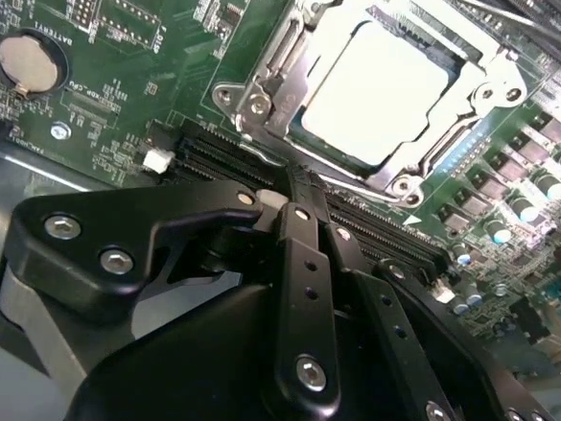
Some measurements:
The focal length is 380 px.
From the lens, the shiny cpu located at [374, 91] is about 14 cm away.
For pixel [479, 47] versus pixel [55, 151], closer to the camera is pixel [479, 47].
The picture puts pixel [320, 50] at a depth of 13 cm.
Between pixel [204, 368] and pixel [471, 237], the one that comes first in depth is pixel [204, 368].
Pixel [366, 33] appears at a camera distance of 12 cm.
Seen from the camera, pixel [266, 288] lies at a depth of 9 cm.
